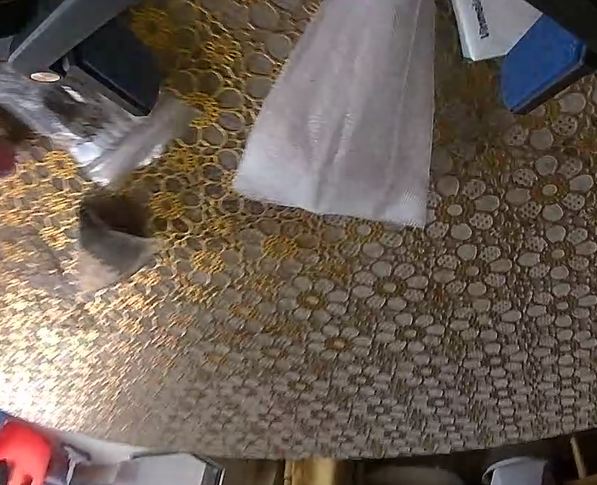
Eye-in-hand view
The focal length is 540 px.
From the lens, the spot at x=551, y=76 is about 10.6 cm away.
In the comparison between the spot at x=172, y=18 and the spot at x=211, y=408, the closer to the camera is the spot at x=172, y=18.
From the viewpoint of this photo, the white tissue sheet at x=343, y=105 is 20.2 cm away.
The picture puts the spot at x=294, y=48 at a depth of 20.3 cm.
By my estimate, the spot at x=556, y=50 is 10.1 cm from the camera.
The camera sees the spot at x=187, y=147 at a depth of 25.8 cm.
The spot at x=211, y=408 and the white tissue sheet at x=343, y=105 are 33.0 cm apart.
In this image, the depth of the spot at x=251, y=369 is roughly 39.0 cm.
